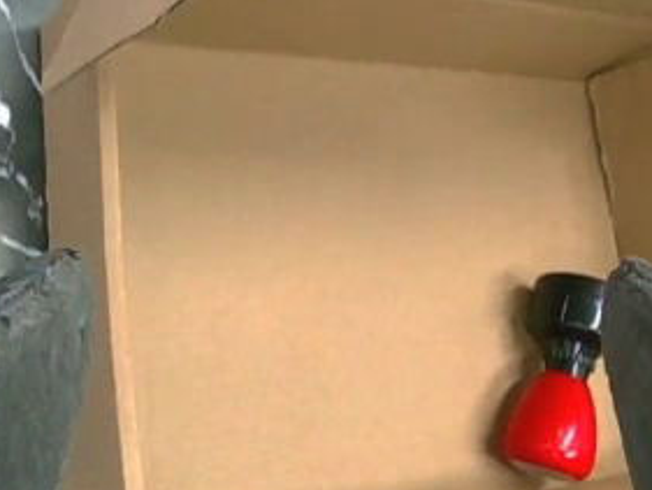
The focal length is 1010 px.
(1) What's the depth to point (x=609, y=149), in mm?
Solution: 456 millimetres
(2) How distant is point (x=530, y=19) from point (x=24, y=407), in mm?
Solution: 290 millimetres
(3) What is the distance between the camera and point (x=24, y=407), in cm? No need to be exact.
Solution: 12 centimetres
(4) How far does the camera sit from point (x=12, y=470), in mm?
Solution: 120 millimetres
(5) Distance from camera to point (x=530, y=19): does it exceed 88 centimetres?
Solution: no
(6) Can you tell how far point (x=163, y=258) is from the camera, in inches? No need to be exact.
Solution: 14 inches
